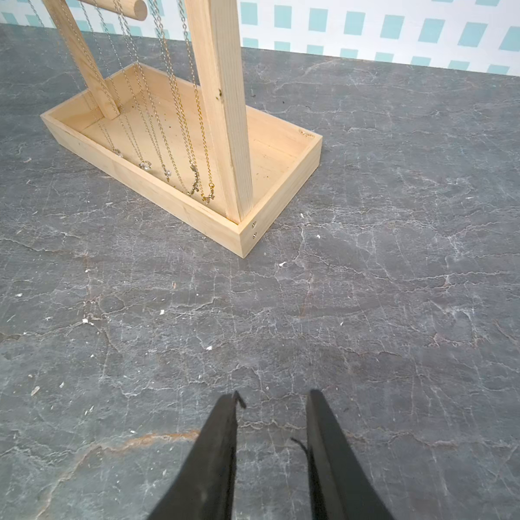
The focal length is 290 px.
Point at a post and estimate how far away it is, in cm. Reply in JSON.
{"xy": [218, 27], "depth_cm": 15.4}
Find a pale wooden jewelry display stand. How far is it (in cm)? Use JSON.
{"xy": [264, 154], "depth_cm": 36.3}
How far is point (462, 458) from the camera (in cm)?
19.6
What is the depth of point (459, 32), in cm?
46.2
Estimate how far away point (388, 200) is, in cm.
32.4
